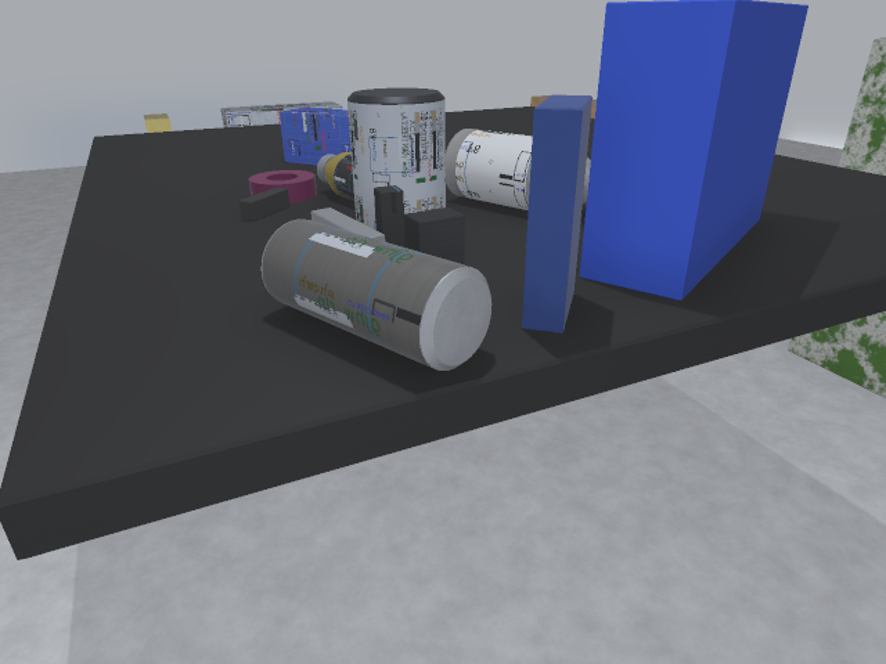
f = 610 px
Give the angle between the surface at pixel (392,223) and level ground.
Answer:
90°
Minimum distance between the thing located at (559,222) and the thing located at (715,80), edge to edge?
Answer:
1.1 inches
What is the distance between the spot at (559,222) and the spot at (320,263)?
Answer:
5.0 inches
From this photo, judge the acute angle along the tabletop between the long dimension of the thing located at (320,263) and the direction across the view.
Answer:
41°
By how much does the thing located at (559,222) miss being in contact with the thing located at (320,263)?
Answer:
1.2 inches
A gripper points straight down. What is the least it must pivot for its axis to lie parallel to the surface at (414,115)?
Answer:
0°
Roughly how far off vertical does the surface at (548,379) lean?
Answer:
0°
